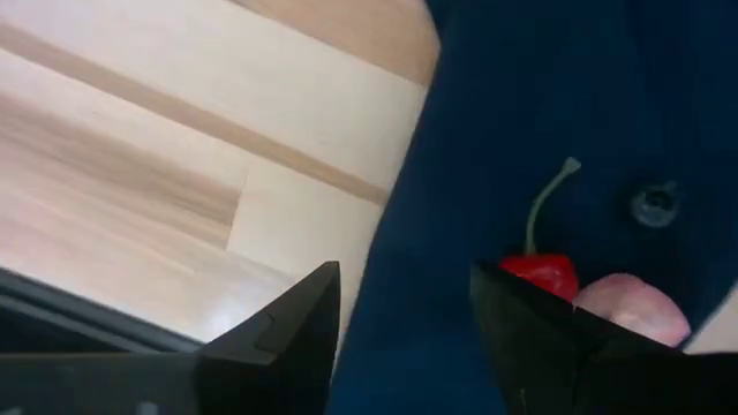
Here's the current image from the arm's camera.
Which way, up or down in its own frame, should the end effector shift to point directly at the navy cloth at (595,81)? up
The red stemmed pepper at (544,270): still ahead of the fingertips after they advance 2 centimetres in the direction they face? no
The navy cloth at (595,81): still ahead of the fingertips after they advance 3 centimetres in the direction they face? no
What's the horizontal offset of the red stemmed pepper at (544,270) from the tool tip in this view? right by 45 millimetres
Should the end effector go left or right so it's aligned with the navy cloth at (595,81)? right
